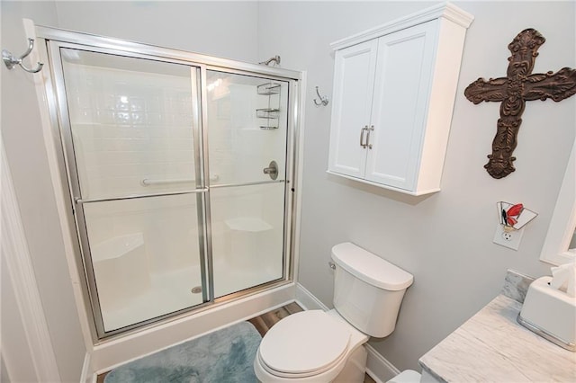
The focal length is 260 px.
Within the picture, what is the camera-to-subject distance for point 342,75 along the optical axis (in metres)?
1.35

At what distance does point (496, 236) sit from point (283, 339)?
1.01 meters

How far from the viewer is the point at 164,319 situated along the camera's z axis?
69.6 inches

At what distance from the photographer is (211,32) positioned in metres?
2.25

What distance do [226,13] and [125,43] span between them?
126cm

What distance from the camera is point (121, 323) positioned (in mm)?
1698

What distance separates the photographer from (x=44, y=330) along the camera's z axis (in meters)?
0.95

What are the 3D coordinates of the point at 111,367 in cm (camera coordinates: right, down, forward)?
(-107, 106, 160)

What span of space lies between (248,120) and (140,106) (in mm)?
845

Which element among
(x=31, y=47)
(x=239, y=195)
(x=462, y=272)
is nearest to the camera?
(x=31, y=47)

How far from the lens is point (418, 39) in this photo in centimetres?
102

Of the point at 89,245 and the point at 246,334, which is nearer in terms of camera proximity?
the point at 89,245

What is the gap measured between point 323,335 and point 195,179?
1.25m

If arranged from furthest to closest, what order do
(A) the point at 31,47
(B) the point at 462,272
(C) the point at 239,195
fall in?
(C) the point at 239,195 > (B) the point at 462,272 > (A) the point at 31,47

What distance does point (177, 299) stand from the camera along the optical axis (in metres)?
1.97

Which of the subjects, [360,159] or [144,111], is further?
[144,111]

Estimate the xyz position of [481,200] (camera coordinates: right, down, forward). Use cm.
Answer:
(77, 3, 106)

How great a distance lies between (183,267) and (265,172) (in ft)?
3.66

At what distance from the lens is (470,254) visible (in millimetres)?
1110

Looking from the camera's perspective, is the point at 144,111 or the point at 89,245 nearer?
the point at 89,245

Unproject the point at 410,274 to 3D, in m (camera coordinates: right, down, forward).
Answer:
(0.62, 0.42, 1.33)

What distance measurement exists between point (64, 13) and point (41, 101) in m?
1.02

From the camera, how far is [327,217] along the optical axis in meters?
1.84
